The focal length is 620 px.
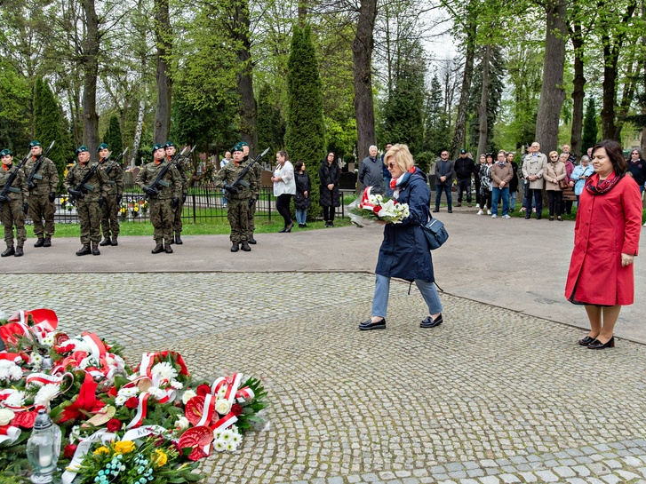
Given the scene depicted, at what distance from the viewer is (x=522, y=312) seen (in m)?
7.22

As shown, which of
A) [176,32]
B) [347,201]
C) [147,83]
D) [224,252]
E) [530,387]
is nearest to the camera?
[530,387]

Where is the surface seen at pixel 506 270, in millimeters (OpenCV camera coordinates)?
(2869, 446, 9695)

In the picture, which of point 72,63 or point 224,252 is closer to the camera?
point 224,252

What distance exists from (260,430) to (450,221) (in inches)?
501

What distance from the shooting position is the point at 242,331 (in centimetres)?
641

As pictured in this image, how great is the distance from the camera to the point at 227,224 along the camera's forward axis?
18.0m

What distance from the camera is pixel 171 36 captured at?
25.9 meters

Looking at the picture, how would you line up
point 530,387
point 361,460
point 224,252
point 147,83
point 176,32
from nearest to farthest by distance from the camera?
point 361,460
point 530,387
point 224,252
point 176,32
point 147,83

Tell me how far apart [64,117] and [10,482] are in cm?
5245

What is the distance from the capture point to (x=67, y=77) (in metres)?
26.8

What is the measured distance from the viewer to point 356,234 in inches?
557

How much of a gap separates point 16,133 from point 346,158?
27.2m

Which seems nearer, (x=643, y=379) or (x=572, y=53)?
(x=643, y=379)

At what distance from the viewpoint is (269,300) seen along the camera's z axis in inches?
309

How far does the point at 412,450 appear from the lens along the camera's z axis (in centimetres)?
379

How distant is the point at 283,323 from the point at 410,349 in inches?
61.9

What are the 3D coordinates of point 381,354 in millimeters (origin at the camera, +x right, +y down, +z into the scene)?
(533, 1025, 5617)

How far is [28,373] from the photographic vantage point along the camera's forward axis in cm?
435

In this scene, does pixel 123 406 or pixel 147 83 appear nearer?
pixel 123 406

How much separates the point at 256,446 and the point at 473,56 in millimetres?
28370

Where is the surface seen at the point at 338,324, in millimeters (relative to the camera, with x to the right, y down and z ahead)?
(164, 894, 6695)

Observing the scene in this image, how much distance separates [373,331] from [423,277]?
0.78 meters
